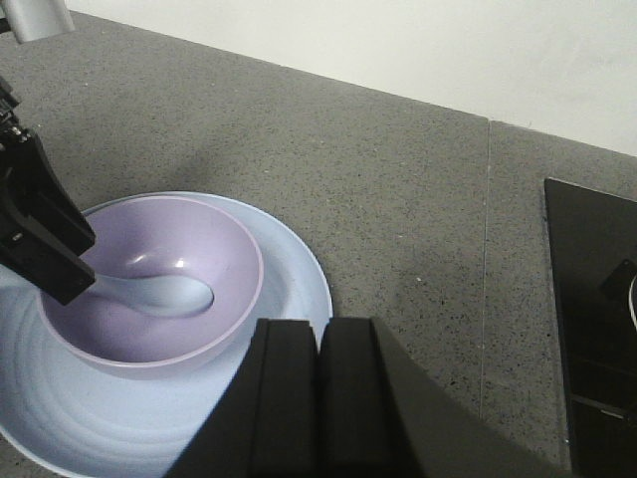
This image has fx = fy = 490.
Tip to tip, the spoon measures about 0.077 m.
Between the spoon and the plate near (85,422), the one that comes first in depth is the plate.
